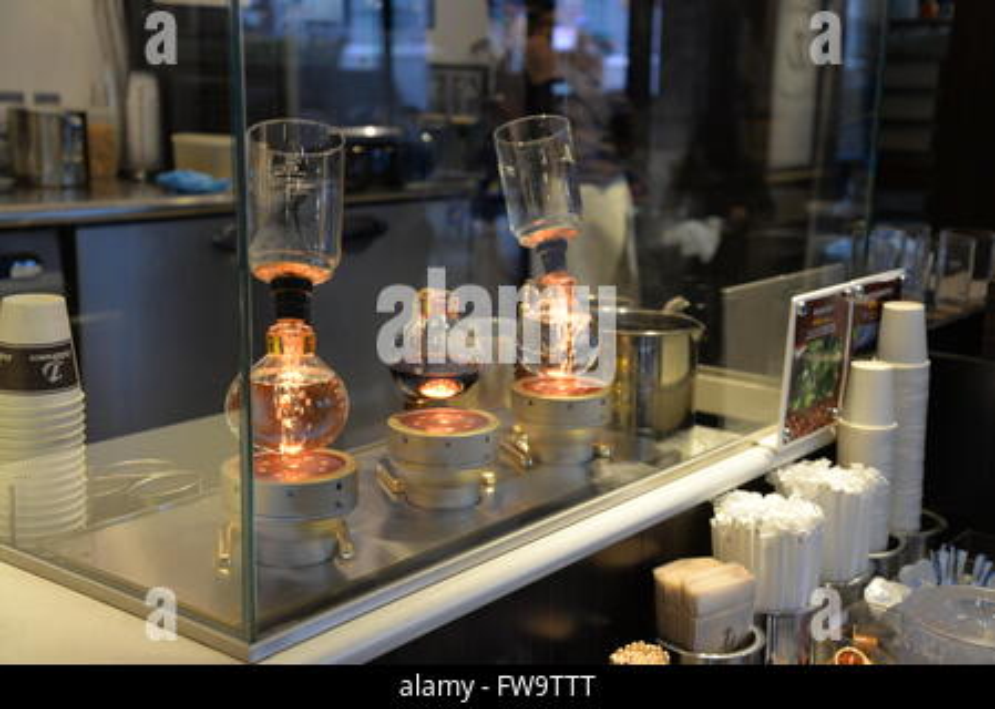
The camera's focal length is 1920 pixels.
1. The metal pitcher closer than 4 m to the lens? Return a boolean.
True
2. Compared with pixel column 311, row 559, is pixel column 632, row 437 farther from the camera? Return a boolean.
True
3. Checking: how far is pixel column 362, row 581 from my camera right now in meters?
1.92 m
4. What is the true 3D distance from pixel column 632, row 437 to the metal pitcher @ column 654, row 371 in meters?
0.09 m
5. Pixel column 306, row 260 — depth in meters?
2.03 m
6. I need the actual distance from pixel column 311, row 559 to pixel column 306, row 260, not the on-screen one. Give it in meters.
0.32 m
